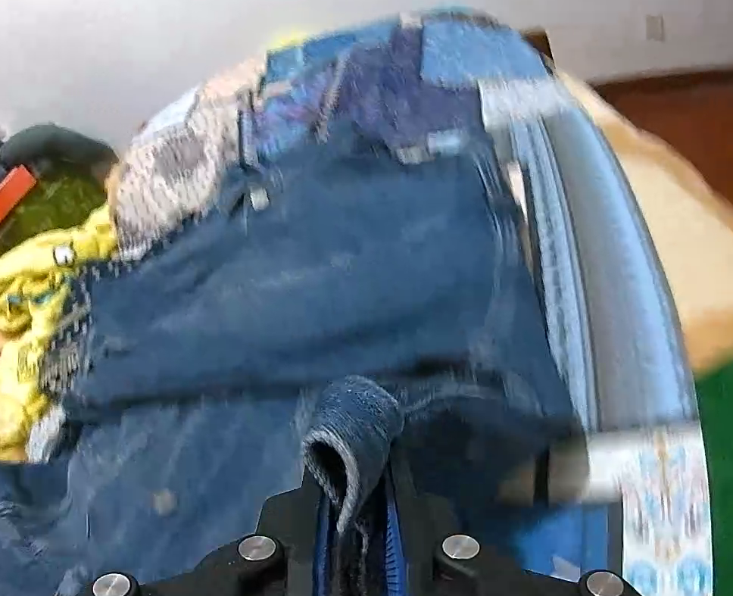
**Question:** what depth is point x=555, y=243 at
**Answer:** 30.9 cm.

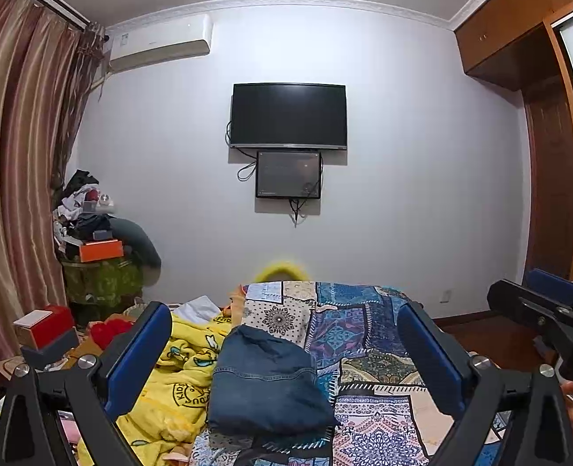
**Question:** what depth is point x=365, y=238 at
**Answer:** 173.5 cm.

